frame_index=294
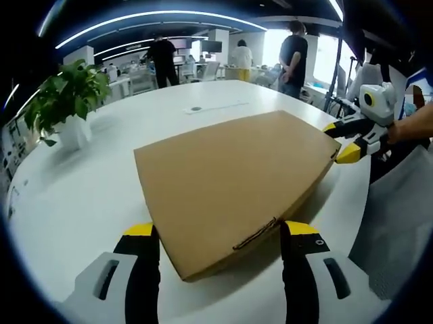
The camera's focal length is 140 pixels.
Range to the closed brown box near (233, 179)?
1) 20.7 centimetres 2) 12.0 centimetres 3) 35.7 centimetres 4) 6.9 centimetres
2) 12.0 centimetres
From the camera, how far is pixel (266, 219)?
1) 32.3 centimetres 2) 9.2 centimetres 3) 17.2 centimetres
2) 9.2 centimetres
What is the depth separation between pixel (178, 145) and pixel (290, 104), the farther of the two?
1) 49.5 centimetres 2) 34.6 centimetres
1) 49.5 centimetres
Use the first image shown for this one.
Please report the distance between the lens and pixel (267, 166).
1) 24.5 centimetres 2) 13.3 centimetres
2) 13.3 centimetres
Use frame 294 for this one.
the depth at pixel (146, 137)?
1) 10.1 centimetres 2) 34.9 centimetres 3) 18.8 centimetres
2) 34.9 centimetres
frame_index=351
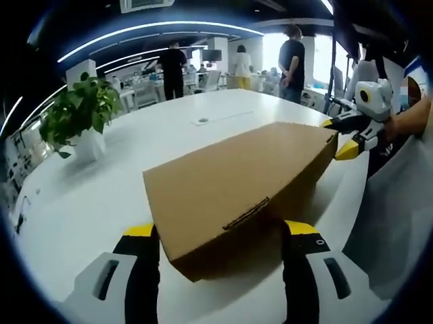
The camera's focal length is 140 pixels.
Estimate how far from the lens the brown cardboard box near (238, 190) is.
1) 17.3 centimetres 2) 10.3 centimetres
2) 10.3 centimetres
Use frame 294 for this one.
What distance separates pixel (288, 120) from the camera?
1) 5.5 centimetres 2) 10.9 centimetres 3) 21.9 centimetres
3) 21.9 centimetres
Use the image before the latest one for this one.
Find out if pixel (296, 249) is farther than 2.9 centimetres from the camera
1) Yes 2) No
1) Yes
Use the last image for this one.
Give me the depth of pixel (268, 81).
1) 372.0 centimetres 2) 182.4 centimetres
1) 372.0 centimetres
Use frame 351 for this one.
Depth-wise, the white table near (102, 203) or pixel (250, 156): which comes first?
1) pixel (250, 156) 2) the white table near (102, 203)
1) pixel (250, 156)
